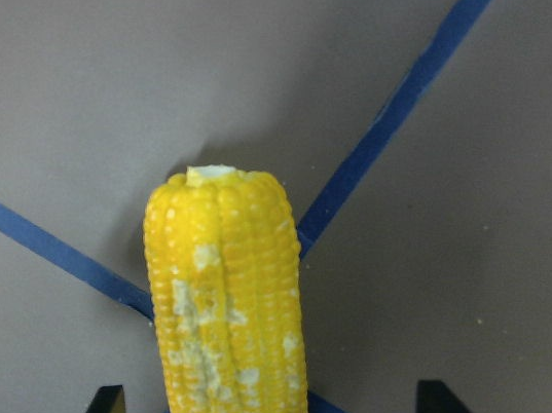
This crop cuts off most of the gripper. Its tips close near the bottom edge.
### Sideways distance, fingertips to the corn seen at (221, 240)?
left 15 millimetres

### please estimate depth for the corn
about 142 millimetres

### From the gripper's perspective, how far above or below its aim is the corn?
up 54 millimetres

